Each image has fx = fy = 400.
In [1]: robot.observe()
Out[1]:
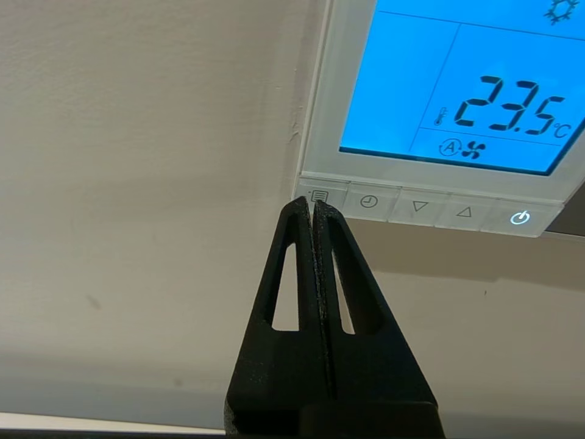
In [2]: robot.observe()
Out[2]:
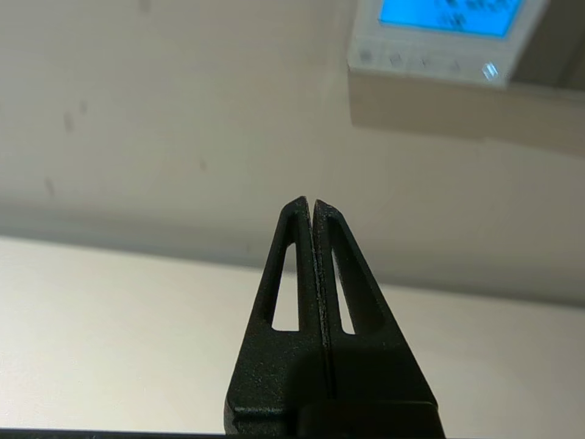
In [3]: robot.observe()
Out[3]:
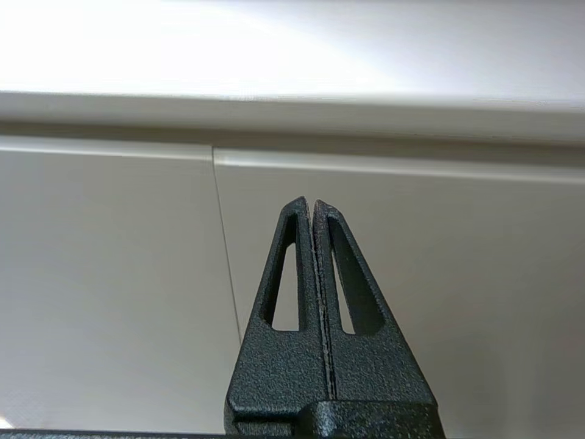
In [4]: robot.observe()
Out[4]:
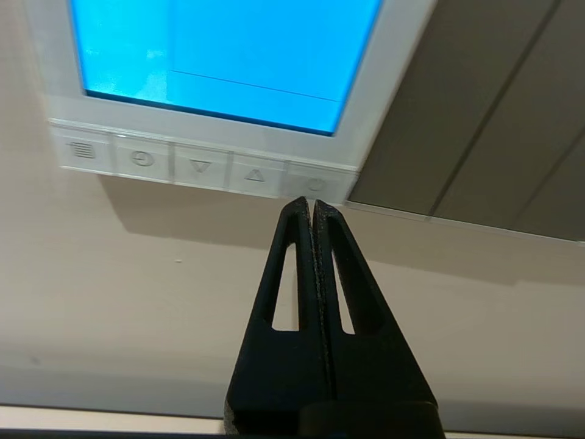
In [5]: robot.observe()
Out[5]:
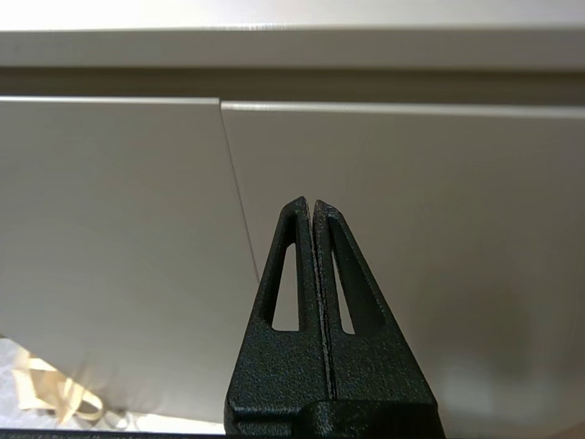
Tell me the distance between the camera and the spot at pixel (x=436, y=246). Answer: about 34.6 cm
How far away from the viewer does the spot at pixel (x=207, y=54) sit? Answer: about 24.4 cm
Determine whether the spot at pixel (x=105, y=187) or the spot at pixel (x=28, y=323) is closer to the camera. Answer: the spot at pixel (x=105, y=187)
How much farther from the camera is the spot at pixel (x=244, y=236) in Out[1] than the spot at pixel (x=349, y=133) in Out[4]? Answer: 5.5 cm
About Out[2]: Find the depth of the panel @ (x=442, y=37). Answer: about 20.6 cm
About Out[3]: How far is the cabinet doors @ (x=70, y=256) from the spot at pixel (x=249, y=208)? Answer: about 20.4 cm
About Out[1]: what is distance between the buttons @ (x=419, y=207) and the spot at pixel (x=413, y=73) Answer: about 4.4 cm
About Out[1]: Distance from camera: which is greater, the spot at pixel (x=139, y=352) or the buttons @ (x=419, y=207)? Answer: the spot at pixel (x=139, y=352)
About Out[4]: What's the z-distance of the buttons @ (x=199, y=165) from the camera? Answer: about 11.0 cm
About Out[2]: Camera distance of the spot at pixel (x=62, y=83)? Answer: about 25.7 cm
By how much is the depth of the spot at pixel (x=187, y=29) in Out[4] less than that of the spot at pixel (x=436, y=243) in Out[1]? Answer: 7.5 cm
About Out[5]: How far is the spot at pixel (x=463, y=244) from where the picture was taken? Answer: about 34.0 cm
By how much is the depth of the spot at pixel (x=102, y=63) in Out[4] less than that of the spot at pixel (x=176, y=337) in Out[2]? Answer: 19.1 cm
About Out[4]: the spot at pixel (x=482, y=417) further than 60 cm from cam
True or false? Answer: false
